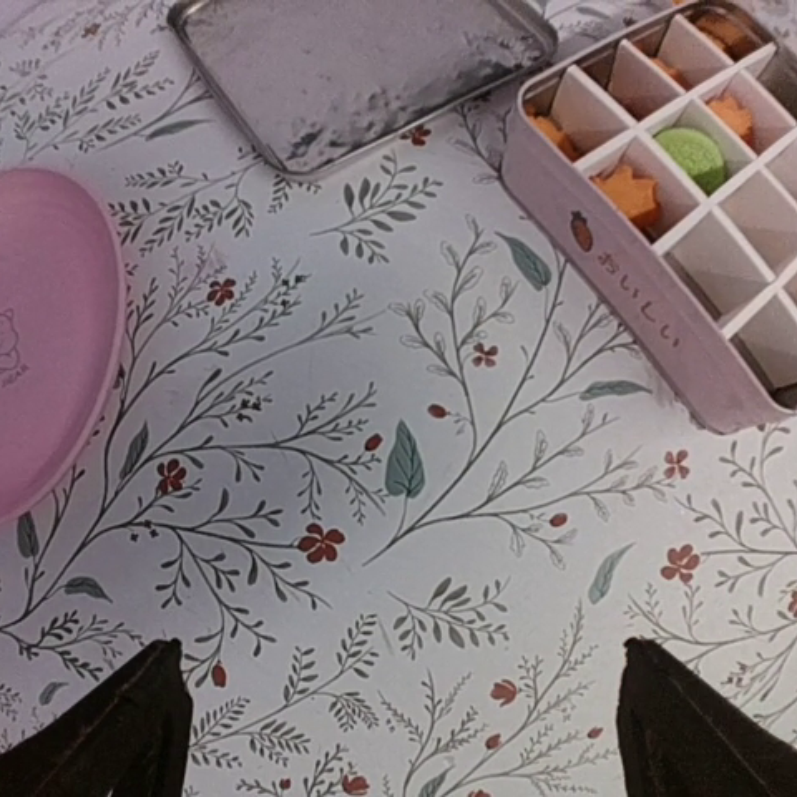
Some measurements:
Which object is closer to the gripper's fingertips, the orange cookie seen at [630, 191] or the plate seen at [2, 298]?
Answer: the orange cookie
Horizontally, is the gripper to the left or right of the green cookie seen at [696, 153] in the frame?
Answer: left
Toward the green cookie seen at [696, 153], does the plate seen at [2, 298] need to move up or down in the image?
Answer: up
